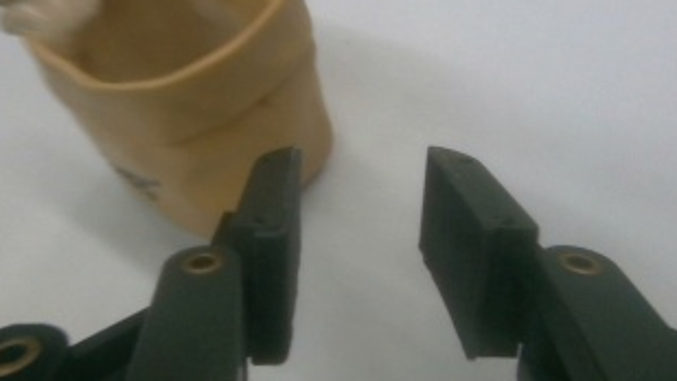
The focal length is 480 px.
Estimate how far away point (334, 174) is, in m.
0.172
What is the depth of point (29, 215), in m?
0.181
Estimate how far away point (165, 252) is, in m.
0.163
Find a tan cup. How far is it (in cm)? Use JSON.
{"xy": [182, 79], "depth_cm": 10.1}
